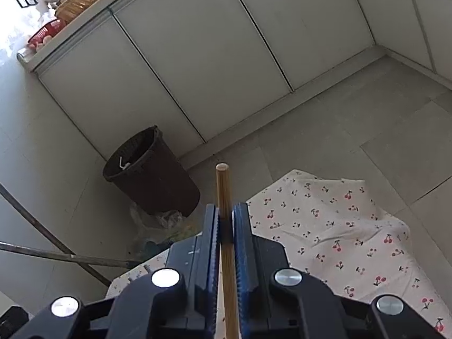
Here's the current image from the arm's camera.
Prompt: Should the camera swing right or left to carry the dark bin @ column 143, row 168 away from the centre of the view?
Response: right

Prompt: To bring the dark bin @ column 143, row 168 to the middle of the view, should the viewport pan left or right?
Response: left

